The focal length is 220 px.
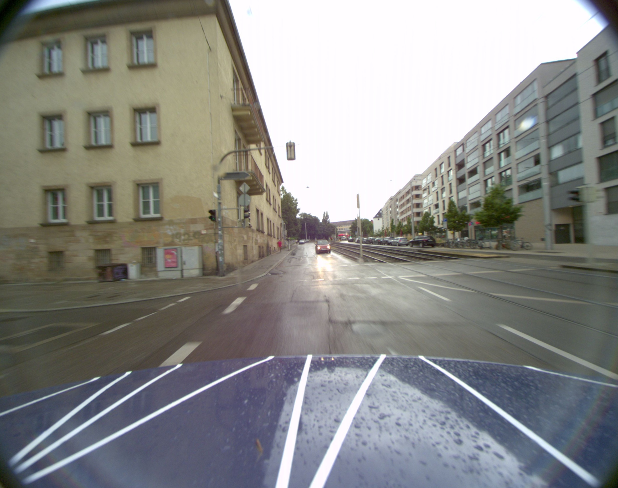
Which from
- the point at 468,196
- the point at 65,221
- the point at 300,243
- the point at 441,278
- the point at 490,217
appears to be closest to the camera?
the point at 441,278

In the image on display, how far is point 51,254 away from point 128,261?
13.9ft

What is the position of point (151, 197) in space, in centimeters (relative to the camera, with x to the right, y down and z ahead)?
(-790, -244, 1082)

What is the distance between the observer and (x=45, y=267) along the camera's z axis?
1096 cm

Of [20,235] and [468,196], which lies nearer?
[20,235]

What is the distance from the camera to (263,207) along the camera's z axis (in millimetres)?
21169

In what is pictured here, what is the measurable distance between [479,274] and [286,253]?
20.6m

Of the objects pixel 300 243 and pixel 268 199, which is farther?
pixel 300 243

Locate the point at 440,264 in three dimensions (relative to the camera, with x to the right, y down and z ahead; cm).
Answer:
(895, 123, 1486)

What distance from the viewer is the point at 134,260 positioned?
10.6m

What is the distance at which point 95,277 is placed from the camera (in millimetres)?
10748

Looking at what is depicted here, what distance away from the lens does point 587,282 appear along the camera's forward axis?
7401 mm

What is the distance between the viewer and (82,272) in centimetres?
1079

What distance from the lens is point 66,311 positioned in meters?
5.84

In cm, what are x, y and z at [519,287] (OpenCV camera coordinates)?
(701, 136, 728)

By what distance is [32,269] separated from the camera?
432 inches

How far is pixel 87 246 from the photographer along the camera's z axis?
10.8 metres

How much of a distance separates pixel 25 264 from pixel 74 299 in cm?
776

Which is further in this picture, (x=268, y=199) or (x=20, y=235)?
(x=268, y=199)

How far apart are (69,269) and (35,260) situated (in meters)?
1.89

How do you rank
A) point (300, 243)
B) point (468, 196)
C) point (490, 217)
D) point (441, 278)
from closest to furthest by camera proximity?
point (441, 278), point (490, 217), point (468, 196), point (300, 243)

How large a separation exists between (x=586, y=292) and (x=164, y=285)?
14.4 meters

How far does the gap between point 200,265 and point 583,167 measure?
34223mm
